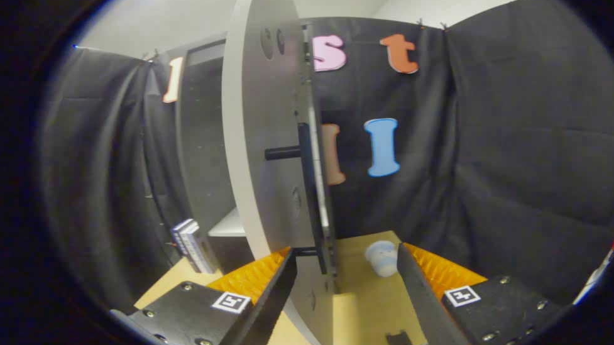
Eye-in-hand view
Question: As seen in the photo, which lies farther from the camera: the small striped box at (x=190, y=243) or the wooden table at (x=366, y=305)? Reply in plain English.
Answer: In this photo, of the small striped box at (x=190, y=243) and the wooden table at (x=366, y=305), the more distant one is the small striped box.

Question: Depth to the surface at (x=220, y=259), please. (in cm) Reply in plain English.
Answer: The surface at (x=220, y=259) has a depth from the camera of 56.9 cm.

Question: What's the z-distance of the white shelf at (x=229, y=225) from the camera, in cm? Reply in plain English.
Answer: From the viewpoint of this photo, the white shelf at (x=229, y=225) is 59.4 cm away.

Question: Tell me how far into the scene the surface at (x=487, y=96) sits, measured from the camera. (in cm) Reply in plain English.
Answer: The surface at (x=487, y=96) sits 57.9 cm from the camera.

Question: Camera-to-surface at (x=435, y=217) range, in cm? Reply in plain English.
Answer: The surface at (x=435, y=217) lies at roughly 94.4 cm from the camera.

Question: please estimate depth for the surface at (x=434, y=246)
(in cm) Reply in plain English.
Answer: In this image, the depth of the surface at (x=434, y=246) is roughly 98.2 cm.

